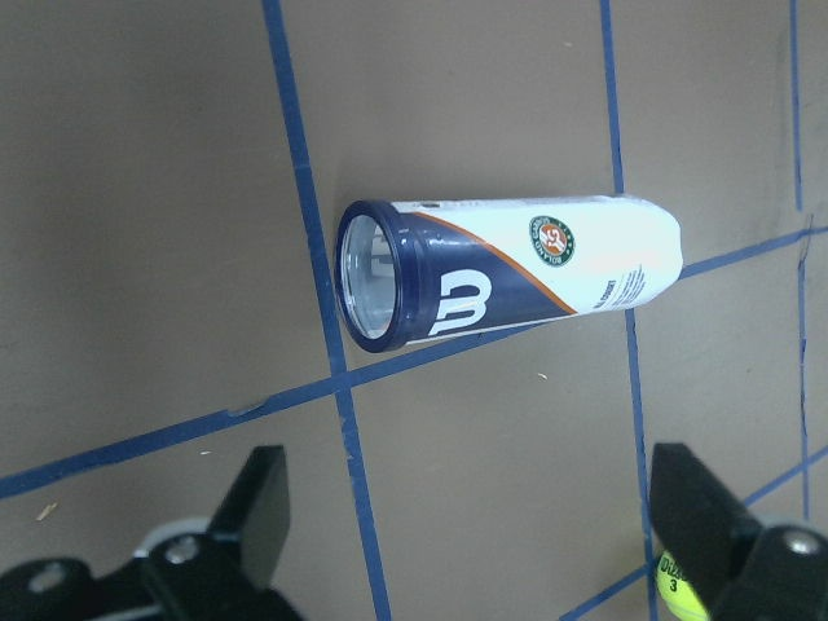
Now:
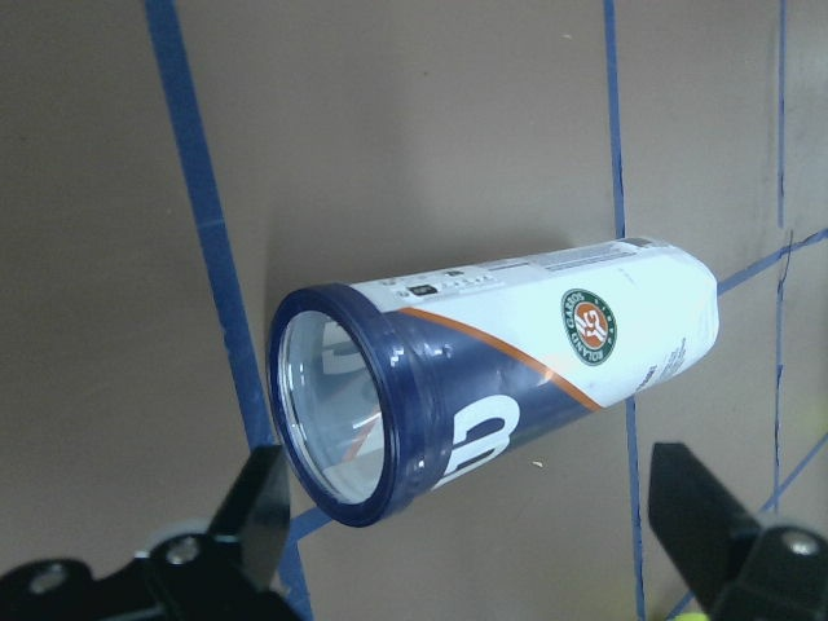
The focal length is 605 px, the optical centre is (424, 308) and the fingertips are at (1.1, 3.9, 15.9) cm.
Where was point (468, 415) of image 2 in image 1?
[451, 278]
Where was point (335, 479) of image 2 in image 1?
[371, 328]
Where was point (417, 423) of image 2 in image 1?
[414, 278]
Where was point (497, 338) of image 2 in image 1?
[475, 235]
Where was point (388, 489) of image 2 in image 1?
[394, 324]
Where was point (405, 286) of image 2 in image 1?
[420, 203]
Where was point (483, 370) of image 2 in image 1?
[462, 252]
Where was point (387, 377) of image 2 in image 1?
[398, 248]
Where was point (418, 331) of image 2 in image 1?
[421, 225]
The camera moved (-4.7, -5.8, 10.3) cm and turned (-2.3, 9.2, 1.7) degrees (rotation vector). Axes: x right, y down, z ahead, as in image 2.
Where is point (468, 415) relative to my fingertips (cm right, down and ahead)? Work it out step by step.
In image 1: (451, 278)
Lens distortion: small
Without the rotation = (451, 278) rotated by (2.3, -9.2, -1.7) degrees = (352, 254)
Parallax in y = 254 - 415 = -161 px
Pixels from centre = 254 - 308 = -54 px
Depth = (focal length * move down - pixels from centre * move ahead) / parallax = (605 * (-5.8) - (-54) * 10.3) / (-161) = (-3509 - (-556.2)) / (-161) = -2952.8 / (-161) = 18.3 cm
Right of the camera = (x - centre x) * depth / focal length = (468 - 424) * 18.3 / 605 = 1.3 cm
Down from the camera = (y - centre y) * depth / focal length = (415 - 308) * 18.3 / 605 = 3.2 cm
Offset = (right, down, depth) - fingertips = (1.3, 3.2, 18.3) - (1.1, 3.9, 15.9) = (0.2, -0.7, 2.4) cm
Would the fingertips close on that exact spot? no
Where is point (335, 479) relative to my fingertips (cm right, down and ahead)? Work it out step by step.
In image 1: (371, 328)
Lens distortion: small
Without the rotation = (371, 328) rotated by (2.3, -9.2, -1.7) degrees = (271, 307)
Parallax in y = 307 - 479 = -172 px
Pixels from centre = 307 - 308 = -1 px
Depth = (focal length * move down - pixels from centre * move ahead) / parallax = (605 * (-5.8) - (-1) * 10.3) / (-172) = (-3509 - (-10.3)) / (-172) = -3498.7 / (-172) = 20.3 cm
Right of the camera = (x - centre x) * depth / focal length = (335 - 424) * 20.3 / 605 = -3.0 cm
Down from the camera = (y - centre y) * depth / focal length = (479 - 308) * 20.3 / 605 = 5.7 cm
Offset = (right, down, depth) - fingertips = (-3.0, 5.7, 20.3) - (1.1, 3.9, 15.9) = (-4.1, 1.8, 4.4) cm
Would the fingertips close on that exact spot? no
